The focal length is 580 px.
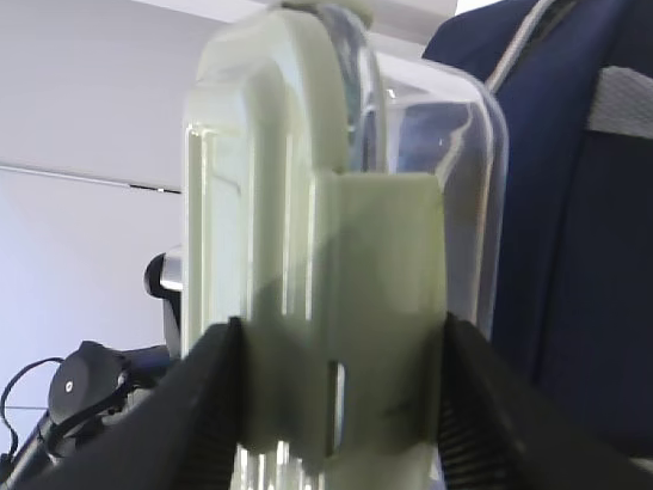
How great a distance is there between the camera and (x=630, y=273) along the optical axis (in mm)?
200

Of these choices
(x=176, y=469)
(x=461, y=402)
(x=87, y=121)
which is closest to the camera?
(x=176, y=469)

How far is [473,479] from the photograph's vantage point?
0.091m

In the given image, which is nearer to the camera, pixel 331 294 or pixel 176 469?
pixel 176 469

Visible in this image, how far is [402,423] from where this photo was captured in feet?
0.354

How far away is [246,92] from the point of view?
0.366ft

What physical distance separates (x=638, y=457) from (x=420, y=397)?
0.136 meters

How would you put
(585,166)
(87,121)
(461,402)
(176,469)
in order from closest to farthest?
(176,469), (461,402), (585,166), (87,121)

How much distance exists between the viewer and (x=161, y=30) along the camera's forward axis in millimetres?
1041

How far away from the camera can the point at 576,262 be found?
19.6cm

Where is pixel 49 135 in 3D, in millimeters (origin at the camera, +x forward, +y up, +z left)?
(1004, 184, 465)

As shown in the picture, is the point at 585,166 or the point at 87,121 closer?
the point at 585,166

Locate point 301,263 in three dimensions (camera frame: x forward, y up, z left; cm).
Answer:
(10.4, -0.3, 0.4)

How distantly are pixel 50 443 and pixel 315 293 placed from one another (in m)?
0.396

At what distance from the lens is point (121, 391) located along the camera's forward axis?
405mm

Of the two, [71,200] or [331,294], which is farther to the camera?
[71,200]

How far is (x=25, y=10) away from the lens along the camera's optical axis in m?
0.977

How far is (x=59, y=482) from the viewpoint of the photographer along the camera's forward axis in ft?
0.224

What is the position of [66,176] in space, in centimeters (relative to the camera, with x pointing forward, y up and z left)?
(101.5, 11.7, 44.2)

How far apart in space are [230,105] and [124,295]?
1.011 metres

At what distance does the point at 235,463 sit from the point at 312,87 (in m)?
0.075

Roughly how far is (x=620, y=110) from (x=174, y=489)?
18.9 cm

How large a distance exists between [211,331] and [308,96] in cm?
4.6
